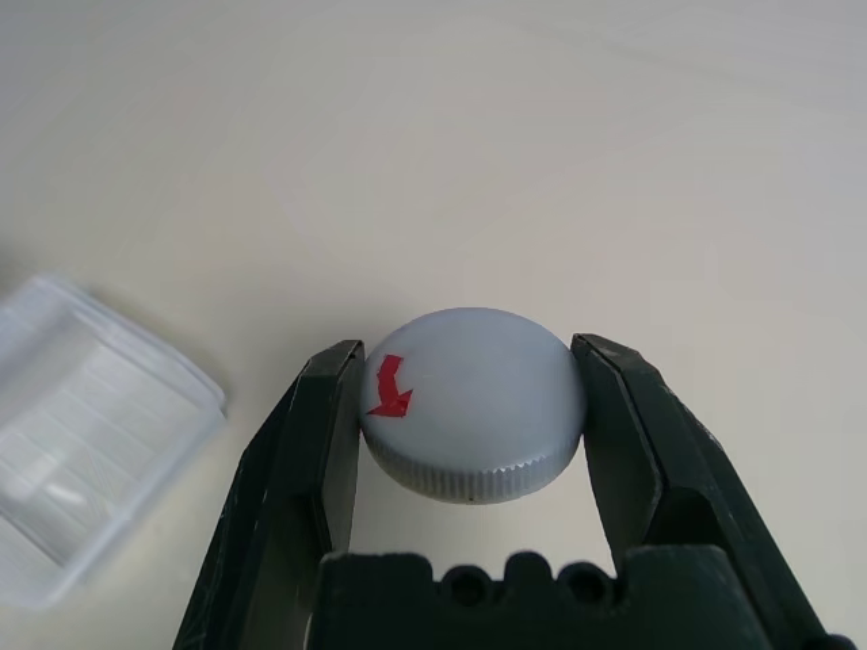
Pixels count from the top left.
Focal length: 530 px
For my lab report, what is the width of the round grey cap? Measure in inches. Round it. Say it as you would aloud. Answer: two inches
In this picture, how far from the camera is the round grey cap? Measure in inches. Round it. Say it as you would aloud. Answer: four inches
